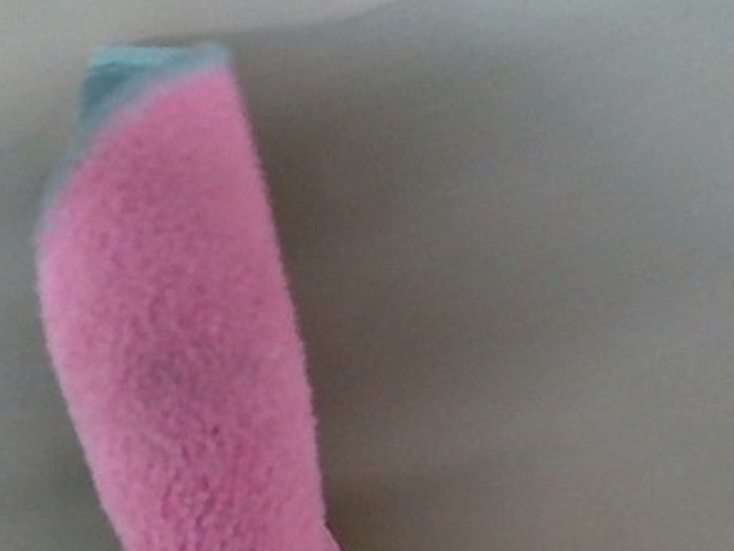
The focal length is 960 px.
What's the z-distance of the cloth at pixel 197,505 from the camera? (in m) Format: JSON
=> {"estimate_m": 0.136}
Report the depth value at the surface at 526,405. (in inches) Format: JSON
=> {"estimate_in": 9.6}
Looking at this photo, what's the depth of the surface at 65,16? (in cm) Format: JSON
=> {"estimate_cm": 22.3}
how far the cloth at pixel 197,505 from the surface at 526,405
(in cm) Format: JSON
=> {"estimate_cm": 12.6}
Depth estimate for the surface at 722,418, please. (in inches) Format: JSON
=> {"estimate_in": 9.6}
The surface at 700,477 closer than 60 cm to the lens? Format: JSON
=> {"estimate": true}
